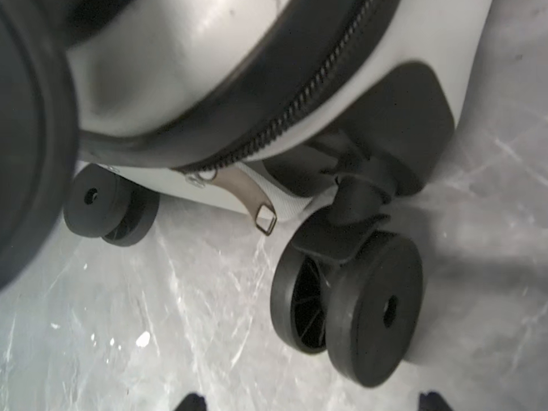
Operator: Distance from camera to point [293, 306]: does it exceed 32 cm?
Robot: nope
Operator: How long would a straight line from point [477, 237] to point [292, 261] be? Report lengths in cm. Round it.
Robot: I'd say 9 cm.
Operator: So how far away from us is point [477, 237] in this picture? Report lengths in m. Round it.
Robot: 0.16 m from the camera.
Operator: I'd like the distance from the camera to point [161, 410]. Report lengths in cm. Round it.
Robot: 24 cm or so.
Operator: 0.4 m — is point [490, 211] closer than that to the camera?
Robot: yep
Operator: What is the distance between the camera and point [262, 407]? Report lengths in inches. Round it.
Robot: 8 in from the camera.
